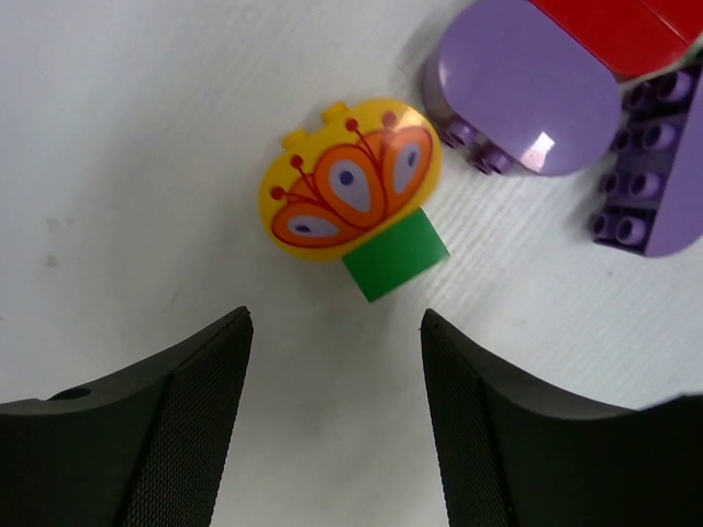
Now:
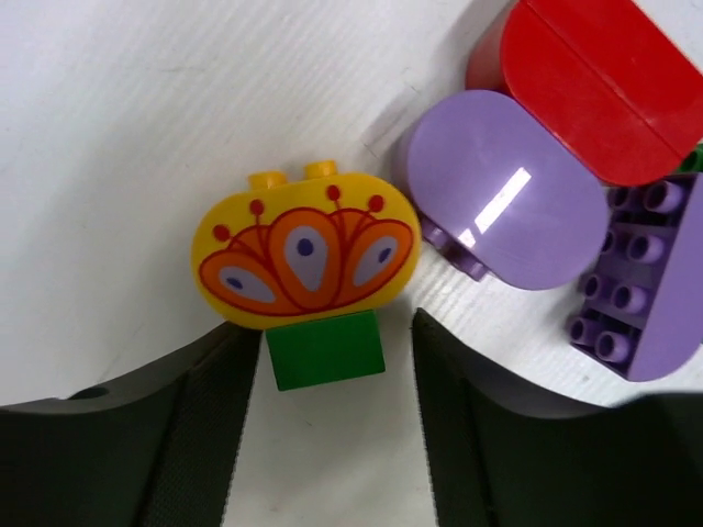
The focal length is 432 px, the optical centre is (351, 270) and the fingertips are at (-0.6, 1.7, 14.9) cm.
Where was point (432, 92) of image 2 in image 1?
[455, 9]
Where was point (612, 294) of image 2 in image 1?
[629, 185]
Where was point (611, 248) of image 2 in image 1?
[627, 146]
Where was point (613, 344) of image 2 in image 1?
[631, 227]
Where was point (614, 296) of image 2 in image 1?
[631, 186]
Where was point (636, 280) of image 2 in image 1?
[651, 168]
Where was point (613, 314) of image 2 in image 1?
[631, 204]
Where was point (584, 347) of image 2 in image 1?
[606, 240]
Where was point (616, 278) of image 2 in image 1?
[633, 172]
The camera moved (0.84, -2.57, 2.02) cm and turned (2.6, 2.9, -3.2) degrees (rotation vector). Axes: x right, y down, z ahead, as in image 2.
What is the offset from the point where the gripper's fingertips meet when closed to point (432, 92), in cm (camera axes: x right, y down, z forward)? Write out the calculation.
In image 1: (455, 9)
Lens distortion: small
With the camera's turn undone = (455, 9) rotated by (-2.6, -2.9, 3.2) degrees = (443, 43)
Disparity in y = 43 − 92 = -49 px
Pixels from centre = 43 − 270 = -227 px
Depth = (focal length × move down − pixels from centre × move ahead) ÷ disparity = (432 × (-2.57) − (-227) × 2.02) ÷ (-49) = (-1110.24 − (-458.54)) ÷ (-49) = -651.7 ÷ (-49) = 13.3 cm
Right of the camera = (x − centre x) × depth ÷ focal length = (432 − 351) × 13.3 ÷ 432 = 2.5 cm
Down from the camera = (y − centre y) × depth ÷ focal length = (92 − 270) × 13.3 ÷ 432 = -5.5 cm
From the fingertips = (right, down, depth) − fingertips = (2.5, -5.5, 13.3) − (-0.6, 1.7, 14.9) = (3.1, -7.2, -1.6) cm
Between the fingers? no
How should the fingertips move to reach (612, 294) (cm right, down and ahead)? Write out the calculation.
In image 1: (629, 185)
Lens distortion: small
With the camera's turn undone = (629, 185) rotated by (-2.6, -2.9, 3.2) degrees = (601, 222)
Disparity in y = 222 − 294 = -72 px
Pixels from centre = 222 − 270 = -48 px
Depth = (focal length × move down − pixels from centre × move ahead) ÷ disparity = (432 × (-2.57) − (-48) × 2.02) ÷ (-72) = (-1110.24 − (-96.96)) ÷ (-72) = -1013.28 ÷ (-72) = 14.1 cm
Right of the camera = (x − centre x) × depth ÷ focal length = (612 − 351) × 14.1 ÷ 432 = 8.5 cm
Down from the camera = (y − centre y) × depth ÷ focal length = (294 − 270) × 14.1 ÷ 432 = 0.8 cm
From the fingertips = (right, down, depth) − fingertips = (8.5, 0.8, 14.1) − (-0.6, 1.7, 14.9) = (9.1, -0.9, -0.8) cm
Between the fingers? no
